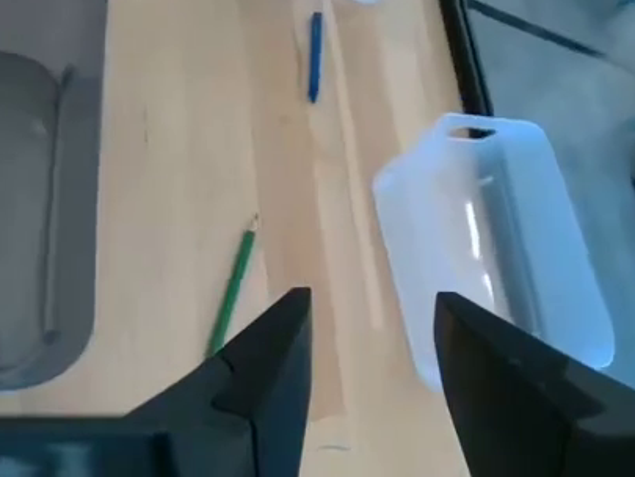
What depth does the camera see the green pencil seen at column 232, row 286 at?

It's roughly 31.6cm from the lens.

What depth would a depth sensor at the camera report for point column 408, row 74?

Looks like 47.4cm.

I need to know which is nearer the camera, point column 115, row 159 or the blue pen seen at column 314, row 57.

Point column 115, row 159, I think.

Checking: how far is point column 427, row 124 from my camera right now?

46.7cm or so.

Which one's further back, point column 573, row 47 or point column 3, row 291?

Point column 573, row 47 lies farther out.

